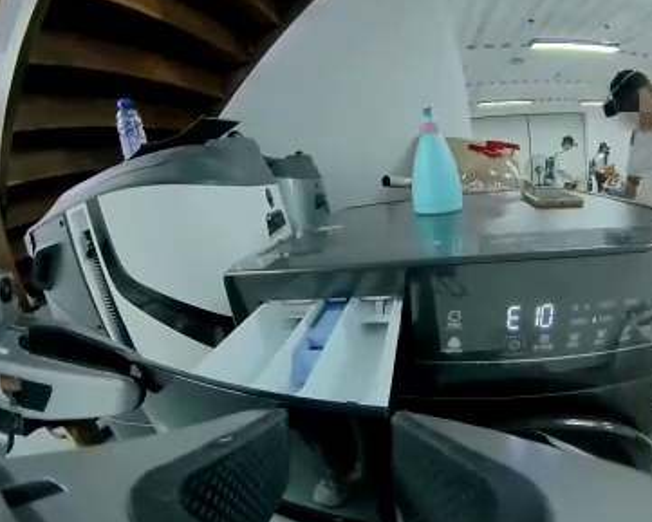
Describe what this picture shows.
A gripper is in front of a dark washing machine with its detergent drawer open, with a bottle on top, a grey and white robot to the left and people in the background.

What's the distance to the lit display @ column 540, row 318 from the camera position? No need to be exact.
Roughly 18 cm.

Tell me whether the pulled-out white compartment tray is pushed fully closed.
No, it's open.

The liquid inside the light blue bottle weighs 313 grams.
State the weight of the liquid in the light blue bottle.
313 grams

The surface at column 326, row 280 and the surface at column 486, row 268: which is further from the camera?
The surface at column 326, row 280 is farther.

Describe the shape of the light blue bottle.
It is tall and rounded, tapering to a narrow neck at the top.

